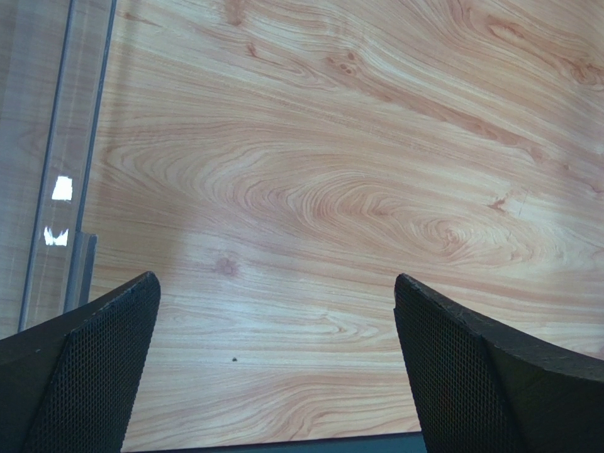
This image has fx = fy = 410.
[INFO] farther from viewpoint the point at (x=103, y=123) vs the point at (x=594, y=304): the point at (x=594, y=304)
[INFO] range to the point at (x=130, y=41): 22.9cm
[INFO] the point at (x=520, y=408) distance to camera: 7.3cm
